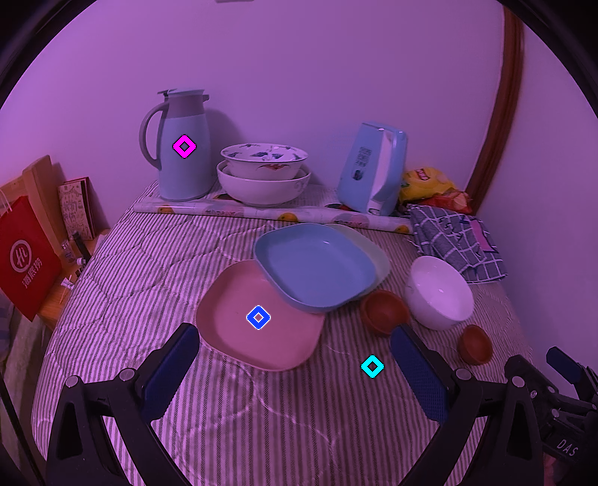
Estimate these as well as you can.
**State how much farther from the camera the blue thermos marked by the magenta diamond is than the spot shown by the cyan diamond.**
About 12.4 cm.

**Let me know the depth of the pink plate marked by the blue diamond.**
About 27.6 cm.

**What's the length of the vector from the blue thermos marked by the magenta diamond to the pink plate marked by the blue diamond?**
About 35.4 cm.

